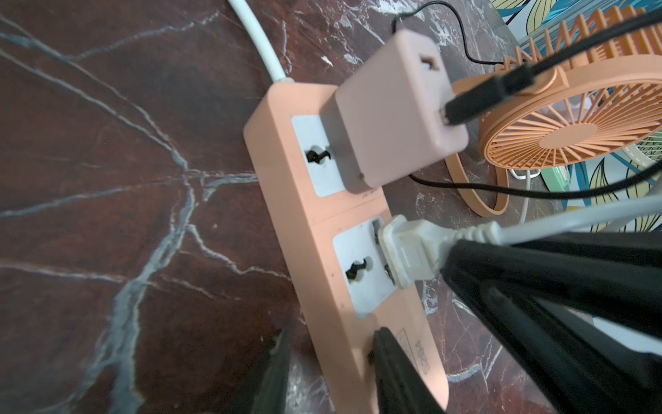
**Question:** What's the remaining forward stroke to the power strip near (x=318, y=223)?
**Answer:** About 18 mm.

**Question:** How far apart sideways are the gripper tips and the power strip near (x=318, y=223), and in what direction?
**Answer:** 5 mm to the left.

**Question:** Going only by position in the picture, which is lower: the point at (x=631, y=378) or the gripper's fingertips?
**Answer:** The point at (x=631, y=378).

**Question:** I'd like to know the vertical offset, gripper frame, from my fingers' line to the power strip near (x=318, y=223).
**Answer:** 40 mm up.

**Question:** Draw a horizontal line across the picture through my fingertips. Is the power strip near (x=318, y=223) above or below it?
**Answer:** Above.

